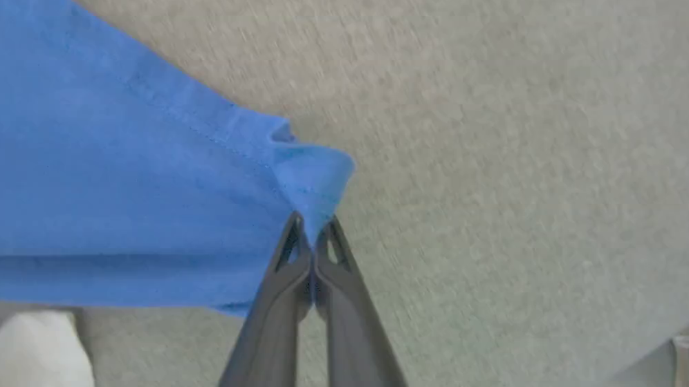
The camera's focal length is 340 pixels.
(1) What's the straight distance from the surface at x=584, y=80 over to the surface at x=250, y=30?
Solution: 13.4cm
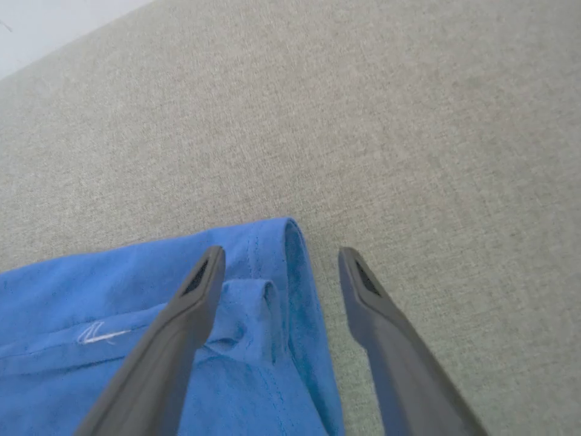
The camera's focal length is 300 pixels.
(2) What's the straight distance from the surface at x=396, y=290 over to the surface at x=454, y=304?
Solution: 2.5cm
